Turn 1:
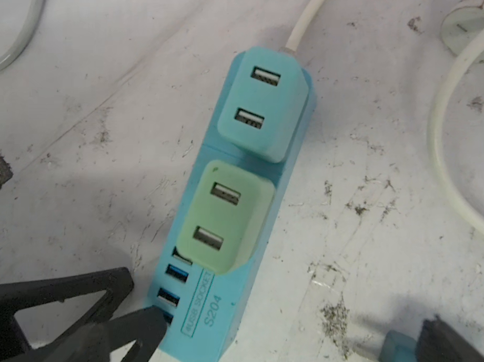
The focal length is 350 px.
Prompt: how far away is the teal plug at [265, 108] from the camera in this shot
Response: 146 millimetres.

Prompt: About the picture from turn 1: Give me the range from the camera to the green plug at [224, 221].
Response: 147 millimetres.

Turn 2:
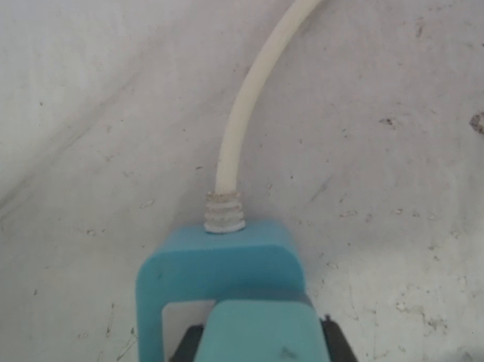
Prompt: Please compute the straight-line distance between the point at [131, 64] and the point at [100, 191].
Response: 48 millimetres.

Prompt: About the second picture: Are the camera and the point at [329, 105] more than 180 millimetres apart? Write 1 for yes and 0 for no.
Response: 0

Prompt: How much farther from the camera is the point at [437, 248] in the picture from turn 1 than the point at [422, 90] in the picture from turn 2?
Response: 61 millimetres.

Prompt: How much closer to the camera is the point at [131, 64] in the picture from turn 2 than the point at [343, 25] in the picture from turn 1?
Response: 74 millimetres.

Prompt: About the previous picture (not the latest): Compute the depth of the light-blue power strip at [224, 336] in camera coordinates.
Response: 192 millimetres.

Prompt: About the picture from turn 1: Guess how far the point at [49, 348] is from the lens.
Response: 171 millimetres.

